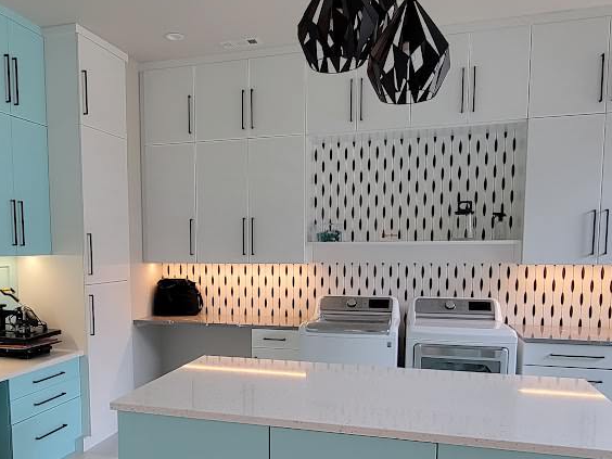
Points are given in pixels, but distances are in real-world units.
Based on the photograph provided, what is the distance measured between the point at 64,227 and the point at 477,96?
2836mm

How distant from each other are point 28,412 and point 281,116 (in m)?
2.61

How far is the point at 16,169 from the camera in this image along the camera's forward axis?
3.33m

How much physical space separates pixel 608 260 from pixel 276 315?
226 centimetres

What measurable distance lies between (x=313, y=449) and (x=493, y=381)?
2.97ft

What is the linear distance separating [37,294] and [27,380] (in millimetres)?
750

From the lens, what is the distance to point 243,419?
69.8 inches

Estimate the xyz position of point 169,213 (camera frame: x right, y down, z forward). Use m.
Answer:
(-1.09, -0.10, 4.32)

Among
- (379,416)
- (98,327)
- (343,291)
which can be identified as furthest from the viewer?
(343,291)

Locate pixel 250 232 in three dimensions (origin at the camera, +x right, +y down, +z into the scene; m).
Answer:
(-0.45, 0.05, 4.20)

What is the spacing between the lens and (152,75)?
4.37 metres

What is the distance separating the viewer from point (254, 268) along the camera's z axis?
4.50 metres

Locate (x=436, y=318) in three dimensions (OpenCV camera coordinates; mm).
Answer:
(851, 628, 3883)

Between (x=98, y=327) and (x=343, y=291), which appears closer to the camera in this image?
(x=98, y=327)

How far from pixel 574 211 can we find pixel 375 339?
1484 millimetres

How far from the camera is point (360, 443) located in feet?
5.66

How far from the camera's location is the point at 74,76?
3621mm

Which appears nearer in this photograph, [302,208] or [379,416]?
[379,416]

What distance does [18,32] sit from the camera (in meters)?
3.43

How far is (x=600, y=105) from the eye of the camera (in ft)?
12.5

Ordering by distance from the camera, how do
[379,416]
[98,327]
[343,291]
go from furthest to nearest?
1. [343,291]
2. [98,327]
3. [379,416]

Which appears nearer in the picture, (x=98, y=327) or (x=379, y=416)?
(x=379, y=416)

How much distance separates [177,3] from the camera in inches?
132
